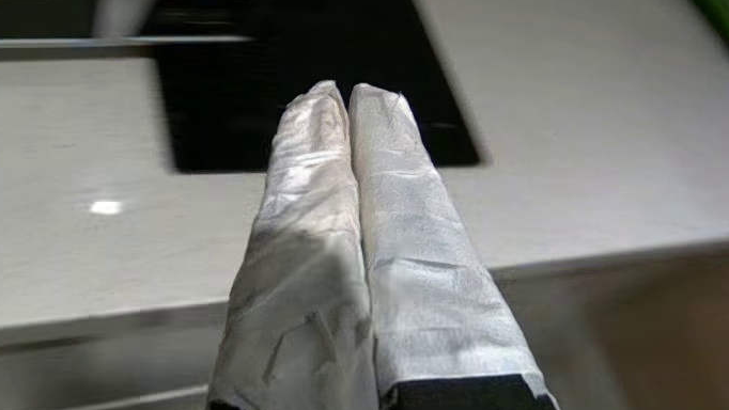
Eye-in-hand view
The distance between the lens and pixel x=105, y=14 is 45.0 cm.
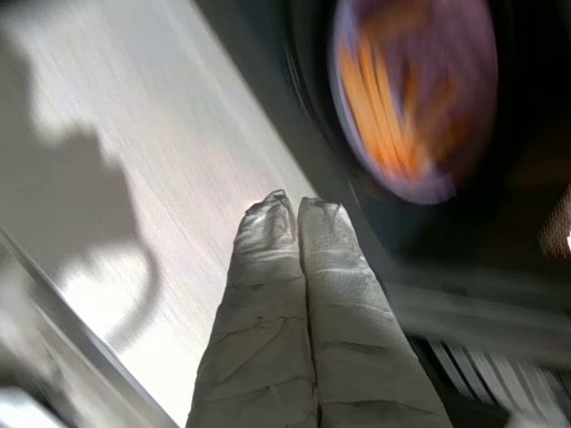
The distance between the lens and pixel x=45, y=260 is 38.7 cm.
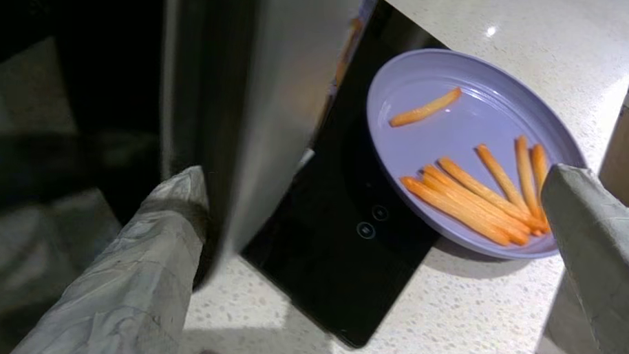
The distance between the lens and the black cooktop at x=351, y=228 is 30.3 cm.
